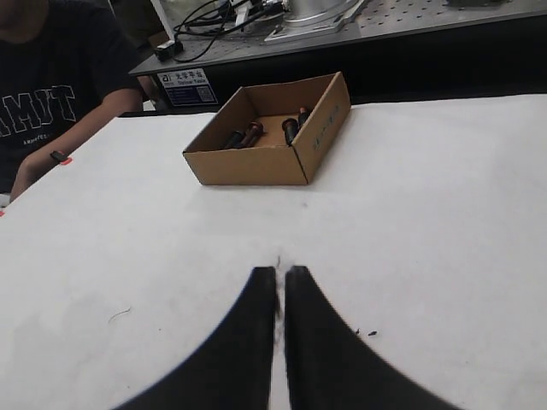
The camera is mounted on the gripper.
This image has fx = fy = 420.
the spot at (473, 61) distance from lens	48 centimetres
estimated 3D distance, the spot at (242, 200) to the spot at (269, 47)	28 centimetres
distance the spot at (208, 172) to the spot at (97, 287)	16 centimetres
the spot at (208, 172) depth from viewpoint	47 centimetres
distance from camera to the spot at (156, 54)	76 centimetres
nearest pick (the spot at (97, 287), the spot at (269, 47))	the spot at (97, 287)
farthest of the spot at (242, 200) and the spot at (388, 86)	the spot at (388, 86)
